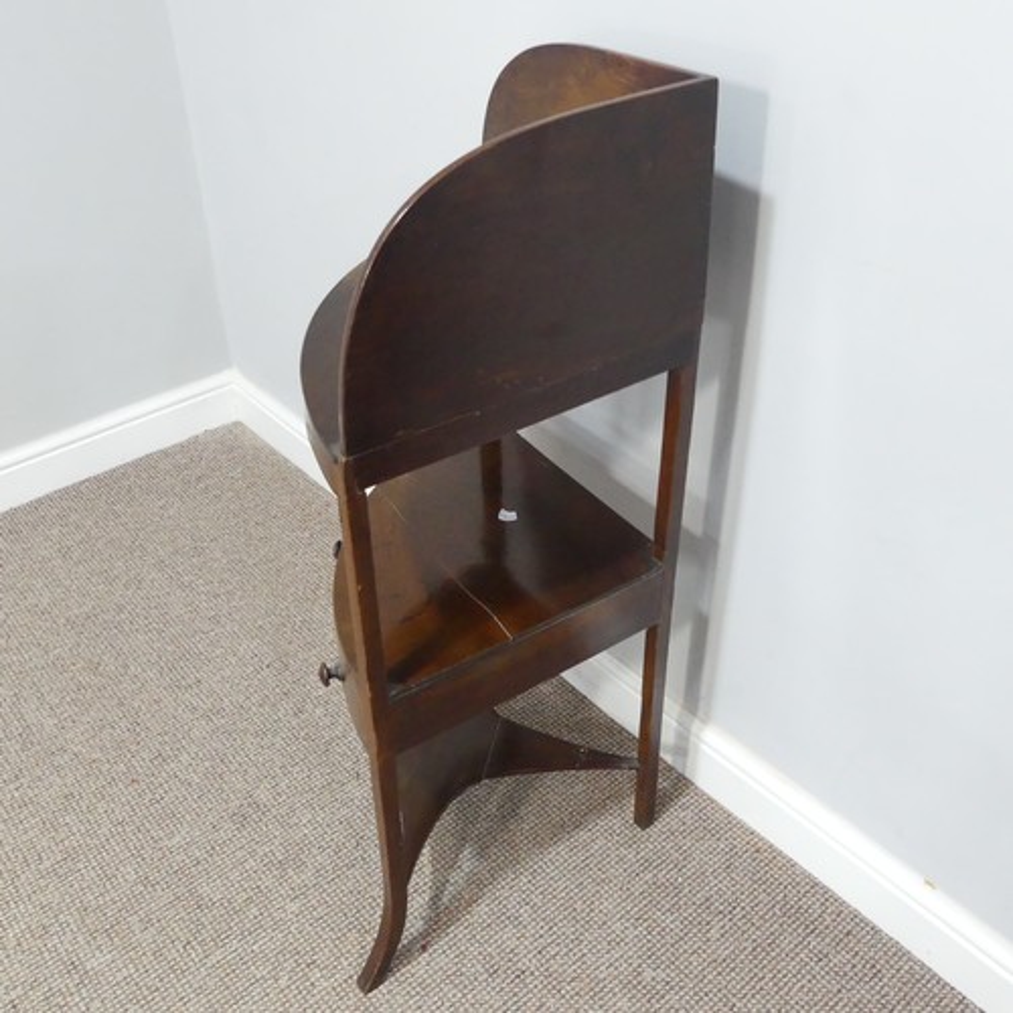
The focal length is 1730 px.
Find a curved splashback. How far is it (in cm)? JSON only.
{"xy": [535, 262], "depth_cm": 171.3}
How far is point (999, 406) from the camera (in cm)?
179.8
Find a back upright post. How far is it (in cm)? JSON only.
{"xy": [667, 558], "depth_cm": 207.2}
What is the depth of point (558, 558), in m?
2.082
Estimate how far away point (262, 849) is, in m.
2.322
